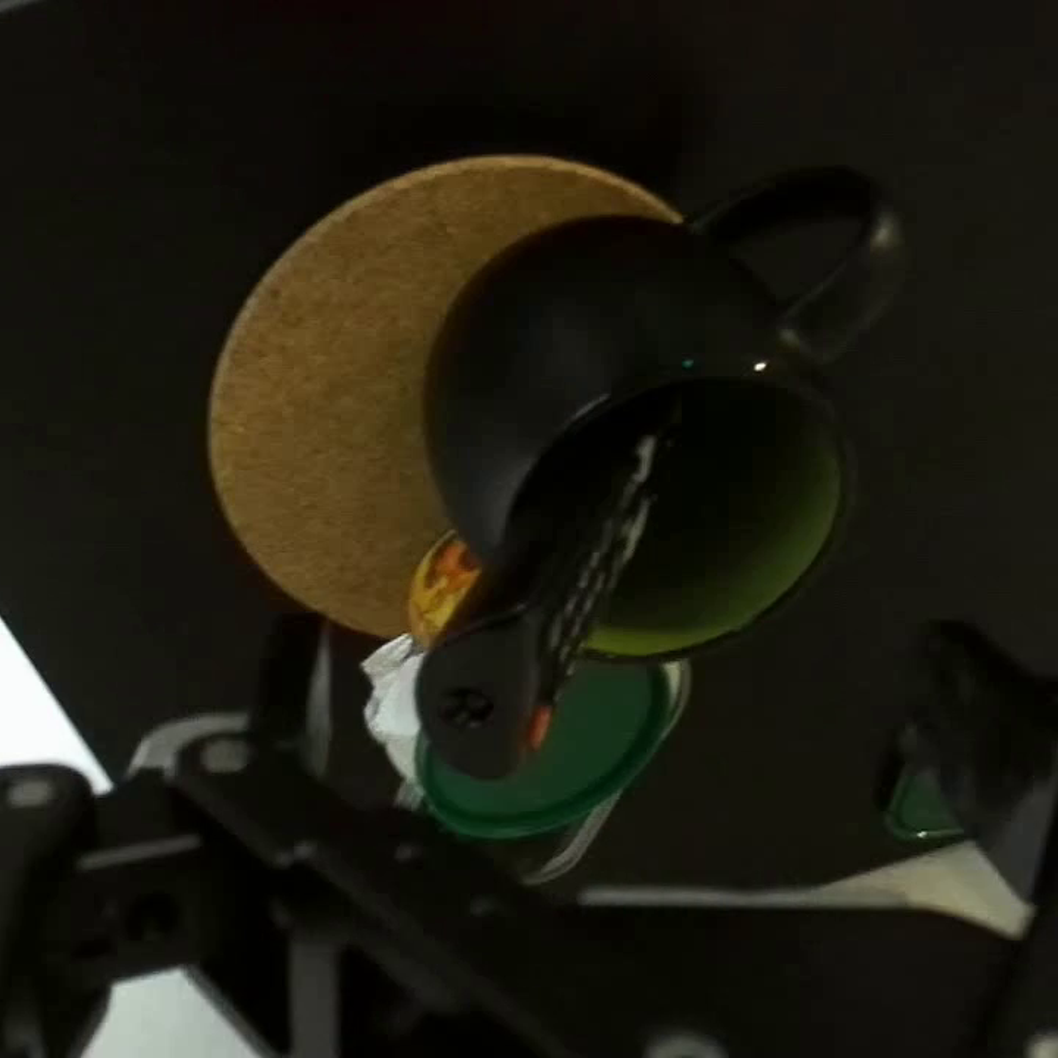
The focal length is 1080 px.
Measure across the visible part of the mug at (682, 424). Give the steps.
Actual size ~ 11.2 cm
Opposite edges: (636, 217), (730, 633)
Apparent size = sqrt((730 - 636)**2 + (633 - 217)**2) = 426 px
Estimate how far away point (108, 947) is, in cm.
11.4
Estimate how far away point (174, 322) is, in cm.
33.1
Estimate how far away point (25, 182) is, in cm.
30.2
